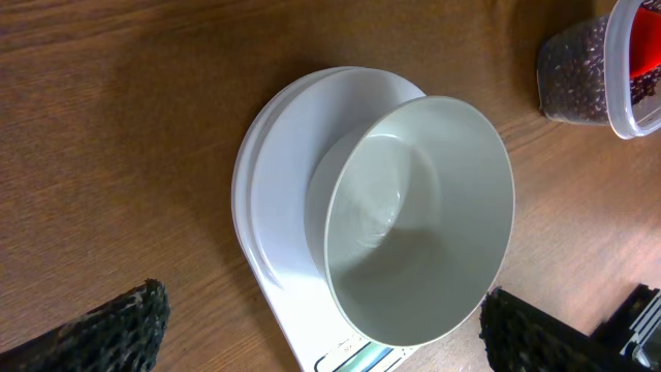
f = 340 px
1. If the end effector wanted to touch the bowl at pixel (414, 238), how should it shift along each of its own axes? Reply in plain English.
Move 5.3 cm right, 5.0 cm down and 10.5 cm forward.
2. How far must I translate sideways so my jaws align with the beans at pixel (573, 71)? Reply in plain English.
Approximately 21.0 cm right.
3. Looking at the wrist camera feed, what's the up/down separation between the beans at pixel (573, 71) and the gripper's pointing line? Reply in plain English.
That's 3.5 cm up, gripper frame.
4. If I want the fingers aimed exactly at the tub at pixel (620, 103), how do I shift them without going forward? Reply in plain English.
Shift 22.7 cm right and 1.6 cm up.
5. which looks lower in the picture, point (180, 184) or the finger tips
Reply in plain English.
In the picture, the finger tips appear lower than point (180, 184).
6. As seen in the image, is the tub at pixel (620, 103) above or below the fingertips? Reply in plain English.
The tub at pixel (620, 103) appears above the fingertips in the image.
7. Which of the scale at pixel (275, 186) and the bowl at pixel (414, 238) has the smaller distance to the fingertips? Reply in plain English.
The scale is the nearer one.
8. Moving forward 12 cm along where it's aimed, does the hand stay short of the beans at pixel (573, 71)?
Yes.
